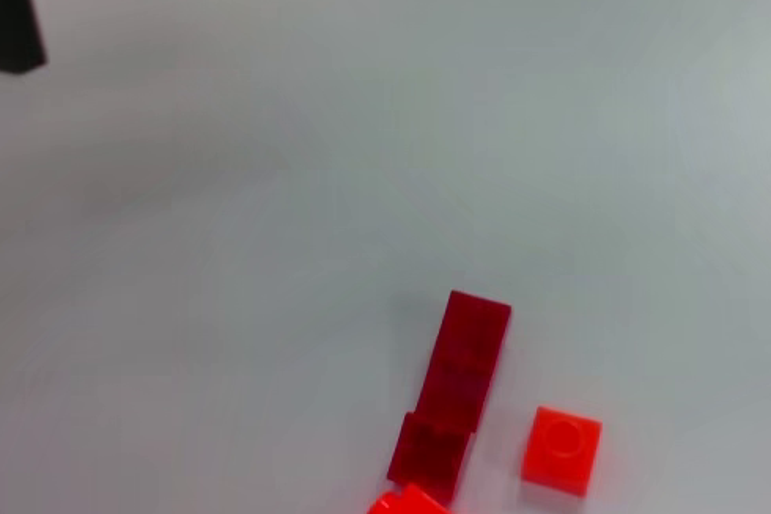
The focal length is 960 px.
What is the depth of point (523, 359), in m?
0.236
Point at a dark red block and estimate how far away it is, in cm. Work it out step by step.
Position in the image: (471, 332)
Edge pixels: (445, 424), (481, 299)
Span in the image = sqrt((481 - 445)**2 + (424 - 299)**2) = 130 px
True span ~ 3.1 cm
Depth = focal length * true span / span in the image = 960 * 3.1 / 130 = 22.9 cm
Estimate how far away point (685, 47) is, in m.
0.285
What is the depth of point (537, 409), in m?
0.223
